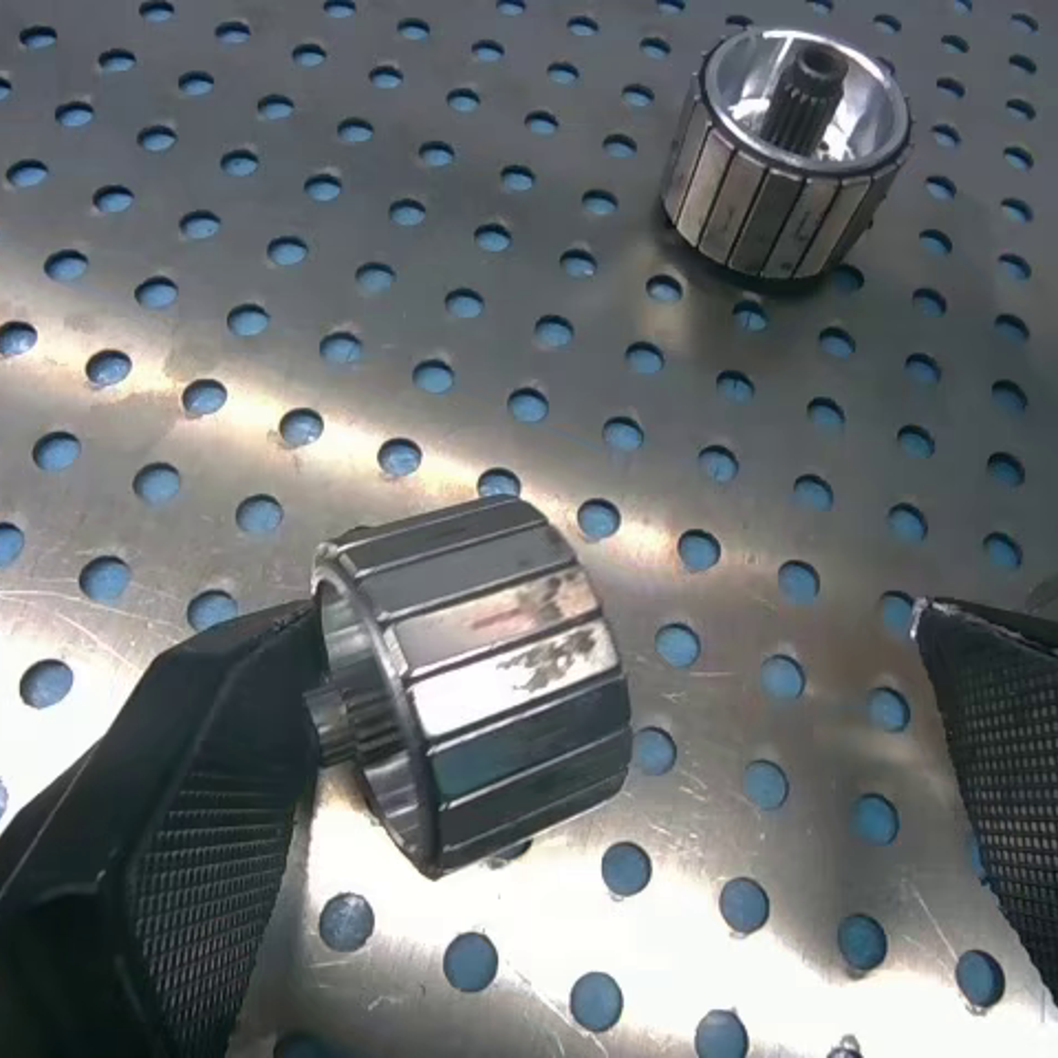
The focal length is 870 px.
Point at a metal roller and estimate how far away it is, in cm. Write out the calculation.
Pixel: (792, 126)
Edge pixels: (687, 106), (878, 202)
Span in pixels = sqrt((878 - 687)**2 + (202 - 106)**2) = 214 px
Actual span ~ 3.4 cm
Distance = focal length * actual span / span in pixels = 870 * 3.4 / 214 = 13.8 cm
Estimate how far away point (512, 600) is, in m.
0.092
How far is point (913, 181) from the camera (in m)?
0.173
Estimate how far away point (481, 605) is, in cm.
9.1
